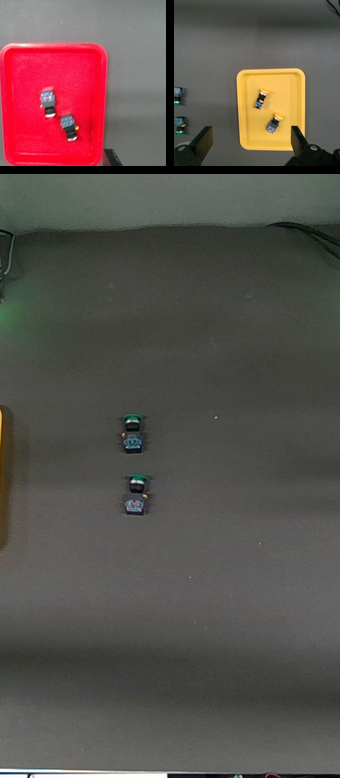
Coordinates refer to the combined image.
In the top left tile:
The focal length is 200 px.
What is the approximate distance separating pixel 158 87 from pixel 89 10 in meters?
0.266

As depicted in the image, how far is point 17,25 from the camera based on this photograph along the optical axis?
491 mm

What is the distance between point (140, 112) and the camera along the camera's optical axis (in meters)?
0.554

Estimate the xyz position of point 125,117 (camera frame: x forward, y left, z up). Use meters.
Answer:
(0.554, -0.113, -0.093)

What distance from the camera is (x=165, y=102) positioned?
1.820 ft

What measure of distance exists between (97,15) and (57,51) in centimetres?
13.3

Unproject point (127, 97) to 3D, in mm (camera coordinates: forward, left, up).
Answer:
(545, -116, -38)

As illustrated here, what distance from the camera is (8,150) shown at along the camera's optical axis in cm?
52.7

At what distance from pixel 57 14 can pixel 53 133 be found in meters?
0.313

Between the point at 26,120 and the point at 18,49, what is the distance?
192 mm

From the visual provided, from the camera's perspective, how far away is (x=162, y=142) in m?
0.574

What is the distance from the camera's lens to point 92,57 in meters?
0.518

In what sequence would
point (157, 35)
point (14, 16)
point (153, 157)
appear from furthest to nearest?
point (153, 157) → point (157, 35) → point (14, 16)

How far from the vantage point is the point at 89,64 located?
52.1cm

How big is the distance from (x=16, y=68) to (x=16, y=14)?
13.7 cm

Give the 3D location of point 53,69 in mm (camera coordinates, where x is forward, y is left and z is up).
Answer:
(515, 77, 35)

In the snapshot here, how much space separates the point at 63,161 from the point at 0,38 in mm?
370

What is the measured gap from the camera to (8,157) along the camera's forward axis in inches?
20.80

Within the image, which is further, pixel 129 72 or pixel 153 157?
pixel 153 157

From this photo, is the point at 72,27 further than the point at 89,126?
No

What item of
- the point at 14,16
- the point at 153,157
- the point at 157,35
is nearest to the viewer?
the point at 14,16

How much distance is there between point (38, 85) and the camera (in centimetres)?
51.9

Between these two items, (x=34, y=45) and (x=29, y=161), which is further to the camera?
(x=29, y=161)
